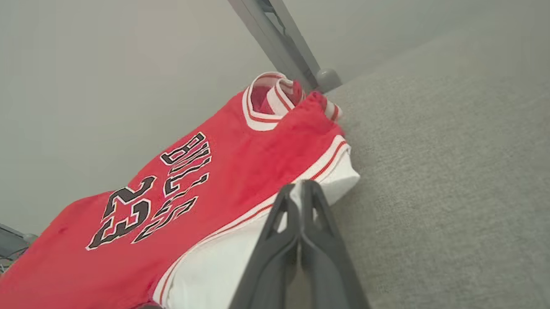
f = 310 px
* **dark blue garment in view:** no
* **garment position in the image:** (116, 239)
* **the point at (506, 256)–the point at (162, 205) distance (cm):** 27.3
